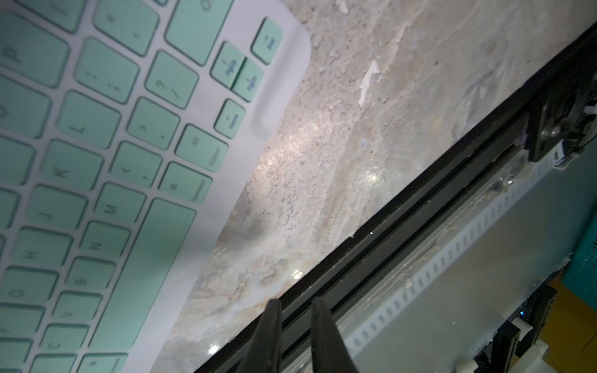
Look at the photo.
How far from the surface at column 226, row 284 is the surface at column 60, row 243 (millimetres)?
75 millimetres

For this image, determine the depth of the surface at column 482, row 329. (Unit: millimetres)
397 millimetres

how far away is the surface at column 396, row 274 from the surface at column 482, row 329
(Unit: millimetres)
376 millimetres

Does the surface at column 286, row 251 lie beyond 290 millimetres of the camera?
no

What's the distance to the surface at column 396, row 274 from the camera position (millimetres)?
193 millimetres

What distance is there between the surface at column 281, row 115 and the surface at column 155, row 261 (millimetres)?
92 millimetres

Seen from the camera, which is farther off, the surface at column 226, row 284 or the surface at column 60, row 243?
the surface at column 226, row 284

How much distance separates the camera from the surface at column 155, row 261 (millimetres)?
104 millimetres

